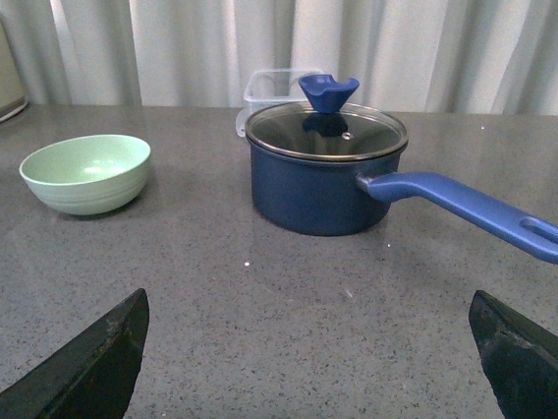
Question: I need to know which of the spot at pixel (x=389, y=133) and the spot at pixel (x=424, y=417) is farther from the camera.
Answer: the spot at pixel (x=389, y=133)

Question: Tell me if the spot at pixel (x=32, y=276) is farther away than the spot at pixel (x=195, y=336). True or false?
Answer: true

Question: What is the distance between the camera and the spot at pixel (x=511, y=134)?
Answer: ~66.7 cm

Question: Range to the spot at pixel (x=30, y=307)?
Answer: ~30.3 cm

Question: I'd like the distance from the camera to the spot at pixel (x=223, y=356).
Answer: ~26.7 cm

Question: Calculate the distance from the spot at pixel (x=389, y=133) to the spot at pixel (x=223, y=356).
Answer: ~26.4 cm

